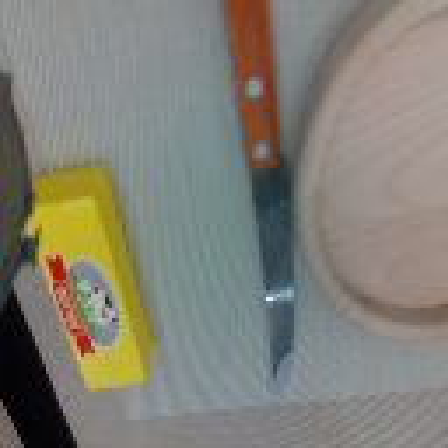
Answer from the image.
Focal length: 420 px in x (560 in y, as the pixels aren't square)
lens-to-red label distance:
212 millimetres
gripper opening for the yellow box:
41 millimetres
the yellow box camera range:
210 millimetres
